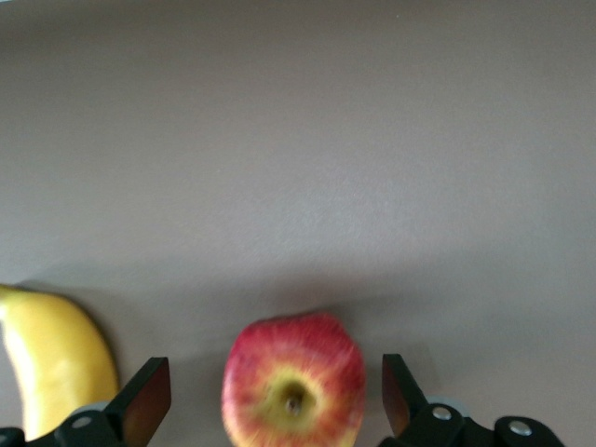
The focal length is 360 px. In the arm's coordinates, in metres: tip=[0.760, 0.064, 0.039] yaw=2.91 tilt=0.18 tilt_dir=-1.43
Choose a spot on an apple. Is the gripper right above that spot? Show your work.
Apple: at (294, 374)
Spot straight below the gripper: (278, 364)
Offset right in the picture: about 0.008 m
Offset up in the picture: about -0.002 m
Picture right, in the arm's axes = (cos(yaw), sin(yaw)) = (cos(2.91), sin(2.91)) = (-0.973, 0.230)
Picture up, in the arm's axes = (-sin(yaw), cos(yaw)) = (-0.230, -0.973)
Move = offset right * picture right + offset up * picture up = 0.008 * (-0.973, 0.230) + (-0.002) * (-0.230, -0.973) = (-0.007, 0.004) m
New position = tip + move = (0.760, 0.064) + (-0.007, 0.004) = (0.753, 0.068) m
Length of the move = sqrt((-0.007)^2 + 0.004^2) = 0.008 m
Lined up (within 0.02 m)? 0.008 < 0.02, so yes
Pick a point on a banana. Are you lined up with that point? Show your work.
Banana: at (59, 353)
Spot straight below the gripper: (278, 364)
Offset right in the picture: about -0.118 m
Offset up in the picture: about 0.001 m
Picture right, in the arm's axes = (cos(yaw), sin(yaw)) = (cos(2.91), sin(2.91)) = (-0.973, 0.230)
Picture up, in the arm's axes = (-sin(yaw), cos(yaw)) = (-0.230, -0.973)
Move = offset right * picture right + offset up * picture up = -0.118 * (-0.973, 0.230) + 0.001 * (-0.230, -0.973) = (0.115, -0.028) m
New position = tip + move = (0.760, 0.064) + (0.115, -0.028) = (0.875, 0.036) m
Length of the move = sqrt(0.115^2 + (-0.028)^2) = 0.118 m
Lined up (within 0.02 m)? 0.118 >= 0.02, so no
